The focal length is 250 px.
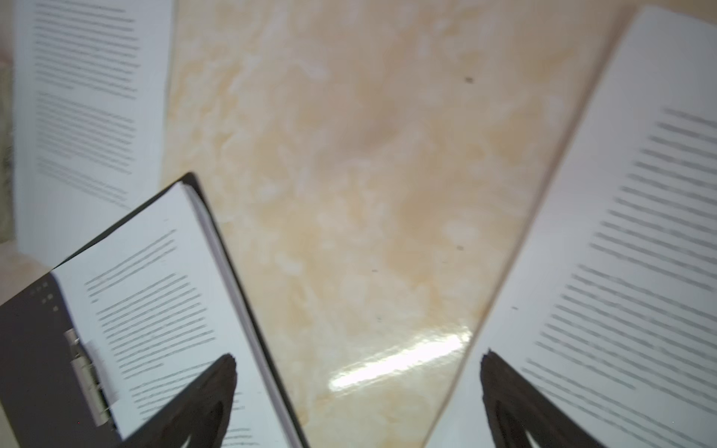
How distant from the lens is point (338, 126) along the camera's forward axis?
0.176 meters

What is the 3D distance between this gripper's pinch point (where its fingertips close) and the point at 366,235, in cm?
9.6

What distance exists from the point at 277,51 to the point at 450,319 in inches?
8.47

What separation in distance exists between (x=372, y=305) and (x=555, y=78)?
0.560 feet

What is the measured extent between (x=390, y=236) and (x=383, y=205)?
0.020 meters

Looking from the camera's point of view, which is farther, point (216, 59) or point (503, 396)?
point (216, 59)

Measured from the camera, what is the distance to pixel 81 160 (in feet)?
0.838

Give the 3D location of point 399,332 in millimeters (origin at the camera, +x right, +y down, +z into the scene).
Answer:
(31, 73, 181)

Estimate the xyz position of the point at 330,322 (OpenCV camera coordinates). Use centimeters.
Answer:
(-2.0, 7.2, 19.6)

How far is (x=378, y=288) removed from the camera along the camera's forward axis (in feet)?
0.596

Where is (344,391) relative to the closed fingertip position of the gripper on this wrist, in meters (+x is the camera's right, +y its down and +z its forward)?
(-0.009, 0.074, 0.105)

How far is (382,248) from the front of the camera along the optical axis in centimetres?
17.7

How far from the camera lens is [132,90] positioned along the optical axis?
0.225 m

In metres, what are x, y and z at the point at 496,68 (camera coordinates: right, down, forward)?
(0.081, -0.085, 0.145)

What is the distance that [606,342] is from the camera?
146mm

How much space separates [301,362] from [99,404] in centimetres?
24.2

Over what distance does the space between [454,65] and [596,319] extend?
16.3cm

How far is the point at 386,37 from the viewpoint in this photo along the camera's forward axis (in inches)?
6.30

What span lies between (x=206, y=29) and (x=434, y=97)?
7.27 inches

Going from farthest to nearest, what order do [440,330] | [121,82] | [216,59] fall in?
1. [121,82]
2. [216,59]
3. [440,330]

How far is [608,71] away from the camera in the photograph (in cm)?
13.2

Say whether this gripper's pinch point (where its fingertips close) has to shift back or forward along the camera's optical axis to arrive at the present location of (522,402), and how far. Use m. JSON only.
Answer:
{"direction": "back", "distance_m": 0.025}

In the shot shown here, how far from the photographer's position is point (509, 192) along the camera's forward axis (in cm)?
15.1

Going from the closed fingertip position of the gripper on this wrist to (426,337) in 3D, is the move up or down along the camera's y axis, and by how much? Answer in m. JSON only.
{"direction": "down", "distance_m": 0.024}

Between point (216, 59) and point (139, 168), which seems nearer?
point (216, 59)

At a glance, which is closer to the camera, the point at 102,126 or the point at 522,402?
the point at 522,402

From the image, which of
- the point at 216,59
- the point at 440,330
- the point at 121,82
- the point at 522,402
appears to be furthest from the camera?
the point at 121,82
